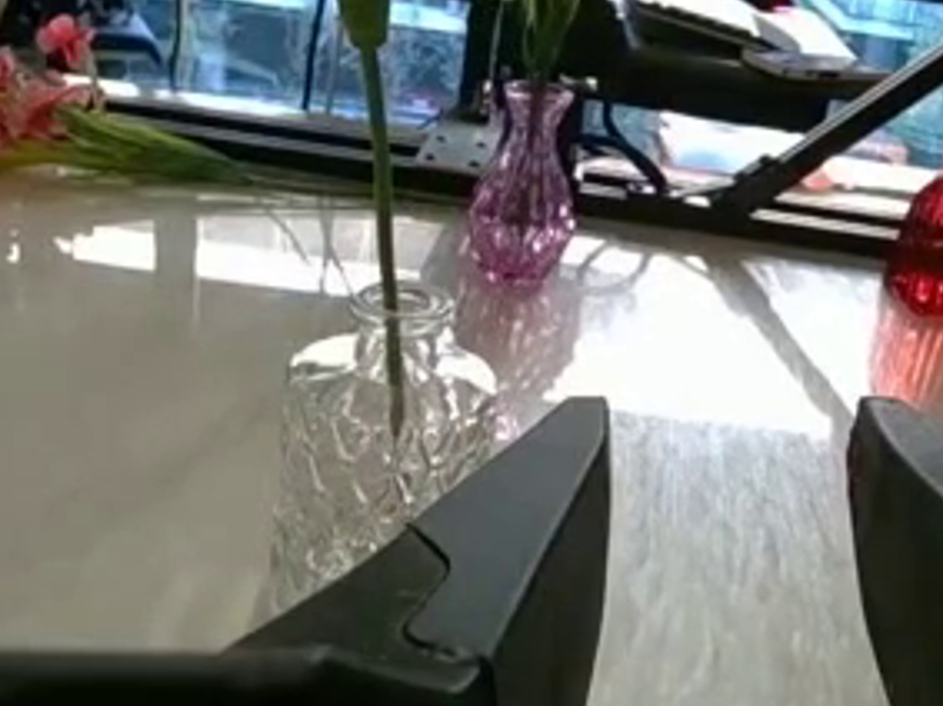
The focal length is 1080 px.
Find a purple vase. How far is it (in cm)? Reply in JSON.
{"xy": [528, 194], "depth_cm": 61.6}
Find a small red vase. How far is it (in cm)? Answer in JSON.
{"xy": [941, 264], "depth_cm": 71.2}
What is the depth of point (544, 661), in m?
0.07
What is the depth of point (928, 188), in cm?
71.9
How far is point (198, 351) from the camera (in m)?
0.49
